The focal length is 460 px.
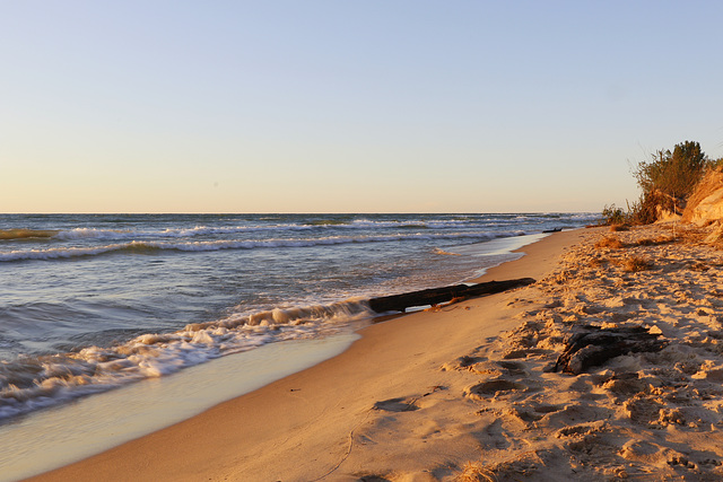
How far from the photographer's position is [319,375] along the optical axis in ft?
14.4

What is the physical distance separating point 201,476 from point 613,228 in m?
22.7

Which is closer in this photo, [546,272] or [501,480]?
[501,480]

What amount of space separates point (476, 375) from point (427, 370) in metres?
0.52

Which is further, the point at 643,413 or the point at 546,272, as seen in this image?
the point at 546,272

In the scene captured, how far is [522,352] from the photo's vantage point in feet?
13.0

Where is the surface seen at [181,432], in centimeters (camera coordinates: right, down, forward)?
(-126, 134, 320)

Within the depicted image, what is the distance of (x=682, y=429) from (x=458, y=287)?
5464 mm

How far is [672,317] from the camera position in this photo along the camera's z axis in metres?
4.41

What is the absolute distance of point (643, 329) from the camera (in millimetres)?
3906

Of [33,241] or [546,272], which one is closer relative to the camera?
[546,272]

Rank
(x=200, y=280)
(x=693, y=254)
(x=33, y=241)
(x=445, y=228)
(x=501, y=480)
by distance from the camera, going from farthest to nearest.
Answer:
(x=445, y=228), (x=33, y=241), (x=200, y=280), (x=693, y=254), (x=501, y=480)

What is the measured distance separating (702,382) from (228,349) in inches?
181

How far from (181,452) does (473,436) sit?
181 centimetres

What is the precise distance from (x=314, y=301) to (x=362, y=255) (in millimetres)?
9778

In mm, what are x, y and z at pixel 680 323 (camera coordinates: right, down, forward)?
(2919, 754, 4199)

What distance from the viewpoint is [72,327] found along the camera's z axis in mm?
6426

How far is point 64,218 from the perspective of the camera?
60.0 metres

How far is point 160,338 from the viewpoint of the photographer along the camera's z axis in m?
5.81

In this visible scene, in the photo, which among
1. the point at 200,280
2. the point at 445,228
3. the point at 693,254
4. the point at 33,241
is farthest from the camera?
the point at 445,228

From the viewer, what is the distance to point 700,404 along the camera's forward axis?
2.64 meters

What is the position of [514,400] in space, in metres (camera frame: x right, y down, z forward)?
(0.98, 1.02, 2.95)

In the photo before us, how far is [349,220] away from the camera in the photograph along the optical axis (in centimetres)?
5875
